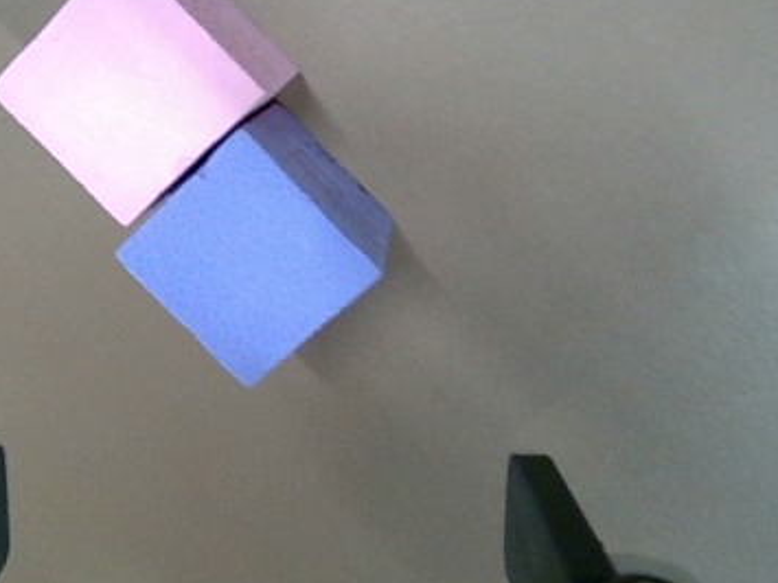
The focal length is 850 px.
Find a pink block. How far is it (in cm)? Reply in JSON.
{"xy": [145, 69], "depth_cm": 24.6}
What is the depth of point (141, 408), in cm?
34.2
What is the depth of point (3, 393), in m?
0.350
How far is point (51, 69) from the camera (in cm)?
25.0
